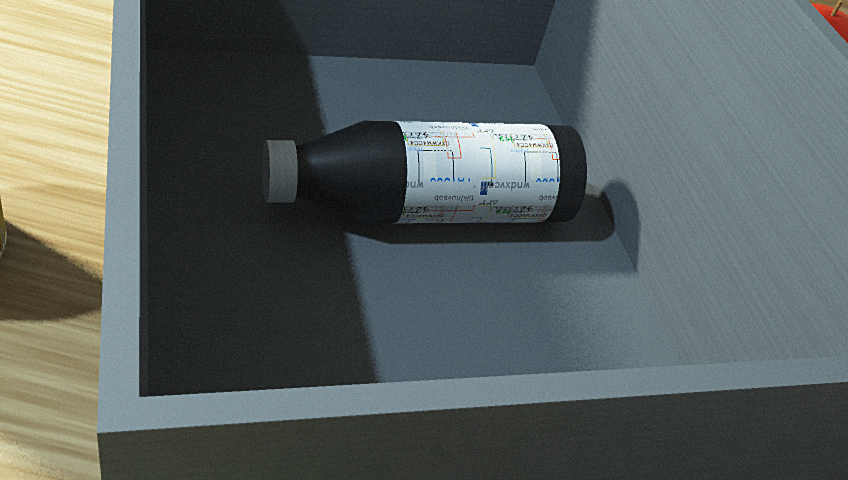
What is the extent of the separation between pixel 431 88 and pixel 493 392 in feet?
1.281

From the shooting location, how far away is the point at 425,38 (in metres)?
0.572

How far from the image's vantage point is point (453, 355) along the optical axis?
1.367ft

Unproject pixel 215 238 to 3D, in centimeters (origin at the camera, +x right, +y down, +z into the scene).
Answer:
(-10.0, -0.1, 44.0)

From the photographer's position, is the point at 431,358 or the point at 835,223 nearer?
the point at 835,223

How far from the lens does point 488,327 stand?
433 mm

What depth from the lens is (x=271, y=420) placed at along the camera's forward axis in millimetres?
179

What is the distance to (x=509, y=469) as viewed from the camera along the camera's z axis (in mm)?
213

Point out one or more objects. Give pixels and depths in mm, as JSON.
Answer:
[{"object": "bottle", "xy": [433, 172], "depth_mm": 439}]

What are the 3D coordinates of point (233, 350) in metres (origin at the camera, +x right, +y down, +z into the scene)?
(-0.082, 0.048, 0.395)

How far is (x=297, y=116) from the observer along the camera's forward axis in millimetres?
518

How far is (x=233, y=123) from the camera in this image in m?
0.503

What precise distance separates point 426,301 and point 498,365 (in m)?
0.047

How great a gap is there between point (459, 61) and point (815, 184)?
0.944 ft

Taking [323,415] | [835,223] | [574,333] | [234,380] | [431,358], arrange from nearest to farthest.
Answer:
[323,415]
[835,223]
[234,380]
[431,358]
[574,333]

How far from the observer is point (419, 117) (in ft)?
1.772

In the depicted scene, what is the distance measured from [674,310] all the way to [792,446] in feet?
0.697

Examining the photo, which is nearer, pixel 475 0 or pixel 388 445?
pixel 388 445
